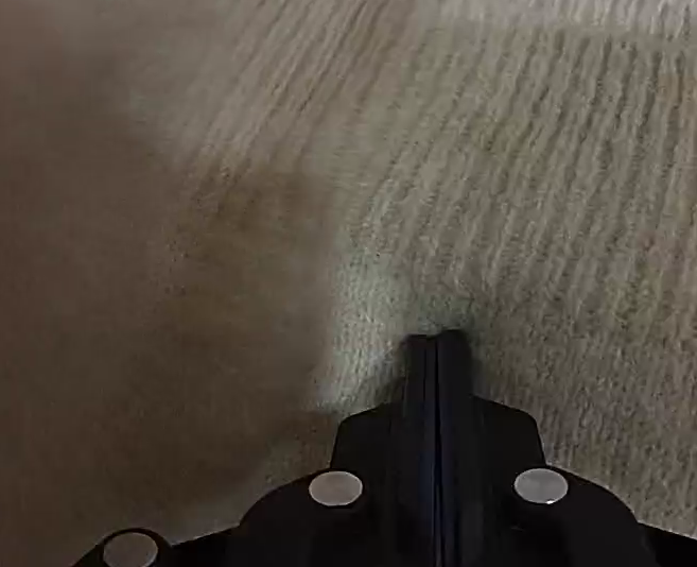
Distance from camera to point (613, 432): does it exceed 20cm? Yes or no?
No

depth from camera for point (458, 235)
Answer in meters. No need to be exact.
0.12m

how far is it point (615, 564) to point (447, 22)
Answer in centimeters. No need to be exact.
11cm

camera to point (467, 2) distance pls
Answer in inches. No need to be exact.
5in

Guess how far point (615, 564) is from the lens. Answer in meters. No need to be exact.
0.06m

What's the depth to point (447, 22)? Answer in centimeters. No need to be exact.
13cm

